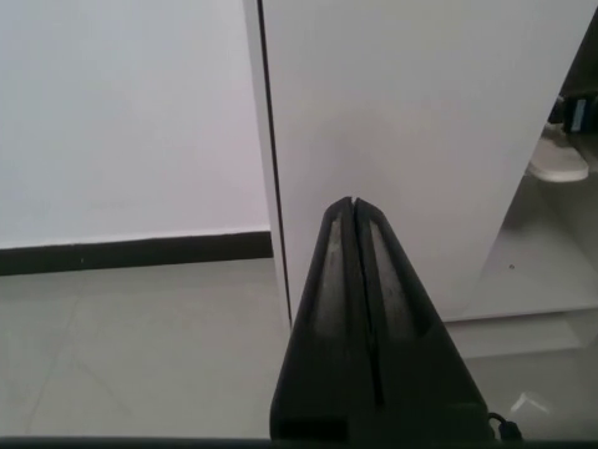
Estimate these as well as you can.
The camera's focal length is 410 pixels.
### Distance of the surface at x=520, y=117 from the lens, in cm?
25.2

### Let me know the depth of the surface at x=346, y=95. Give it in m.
0.234

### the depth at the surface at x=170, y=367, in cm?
50.7

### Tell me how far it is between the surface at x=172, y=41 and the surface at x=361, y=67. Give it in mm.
261

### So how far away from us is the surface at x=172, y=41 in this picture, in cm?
40.7

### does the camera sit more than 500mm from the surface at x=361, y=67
No

